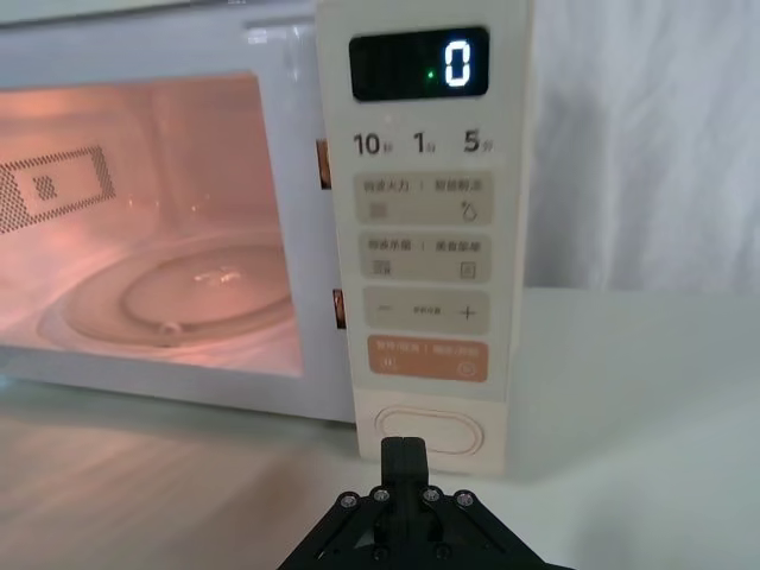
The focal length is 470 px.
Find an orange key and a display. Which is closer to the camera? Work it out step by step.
Orange key: pixel (426, 356), depth ≈ 22.8 cm
Display: pixel (419, 63), depth ≈ 17.3 cm
Compare the depths: 17.3 < 22.8
Closer: display
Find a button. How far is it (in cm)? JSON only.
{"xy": [429, 429], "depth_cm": 24.7}
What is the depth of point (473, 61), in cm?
16.9
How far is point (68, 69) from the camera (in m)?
0.209
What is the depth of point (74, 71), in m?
0.209
